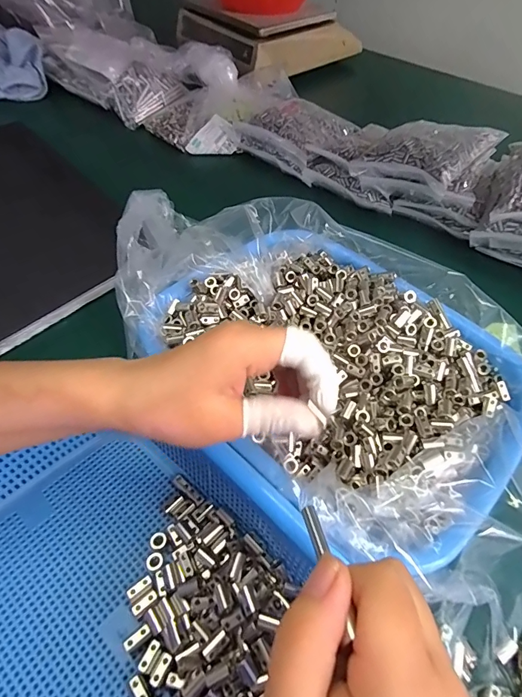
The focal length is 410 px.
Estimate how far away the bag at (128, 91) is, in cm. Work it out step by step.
Opposite edges: (43, 61), (236, 87)
Physical size ≈ 33.6 cm
Size in pixels = sqrt((236 - 43)^2 + (87 - 61)^2) = 195 px
Distance from the camera = focal length * physical size / size in pixels = 410 * 33.6 / 195 = 70.6 cm
